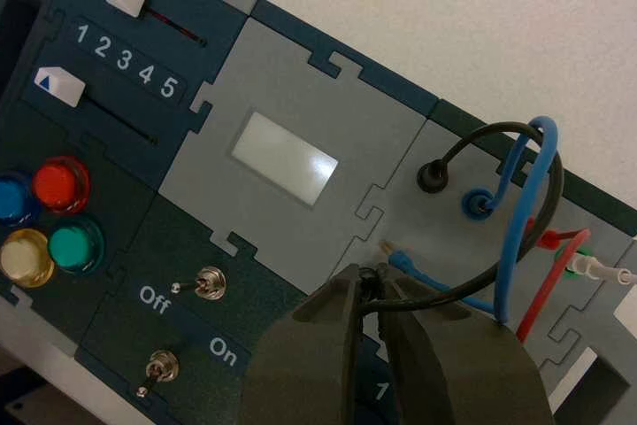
Picture this frame reflected across its vertical center line. On which side of the pale display, right or left, does the seated blue plug land?
[a] right
[b] left
b
A person stands across from the camera looking straight at it. To that person, is the pale display on the left or right side of the seated blue plug?
[a] right
[b] left
a
